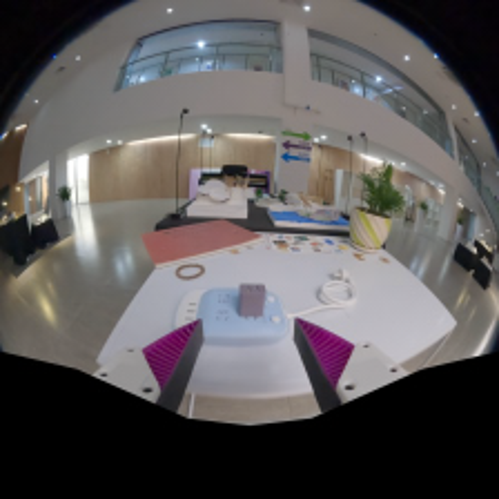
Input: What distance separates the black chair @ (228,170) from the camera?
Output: 3831 millimeters
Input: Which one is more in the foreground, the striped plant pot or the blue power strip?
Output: the blue power strip
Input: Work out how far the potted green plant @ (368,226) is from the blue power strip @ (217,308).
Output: 585 millimeters
